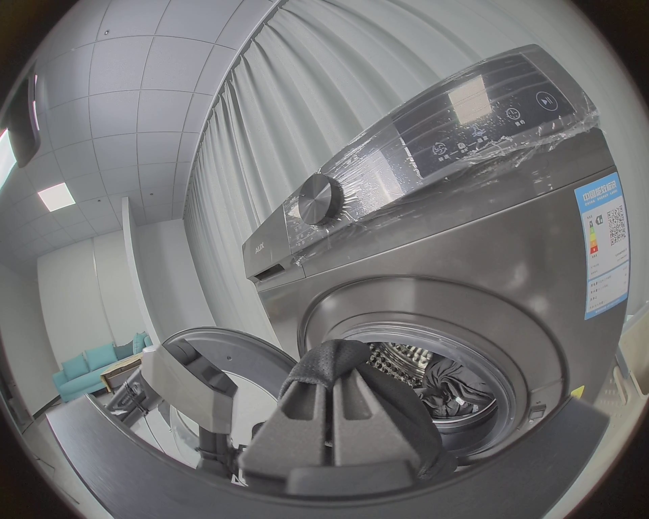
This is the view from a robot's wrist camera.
> i need the depth for the spot at (250, 146)
A rough figure will do. Don't use digits.
Forty-three inches.
> i need the depth for the spot at (167, 283)
A rough figure will do. Don't use digits.
One hundred sixteen inches.
> i need the depth for the spot at (430, 379)
A rough figure will do. Don't use digits.
Fourteen inches.
> i need the depth for the spot at (323, 316)
A rough figure will do. Don't use digits.
Eleven inches.
> i need the depth for the spot at (206, 256)
A rough figure will do. Don't use digits.
Ninety-nine inches.
> i need the depth for the spot at (208, 199)
A rough figure will do. Don't use digits.
Seventy-seven inches.
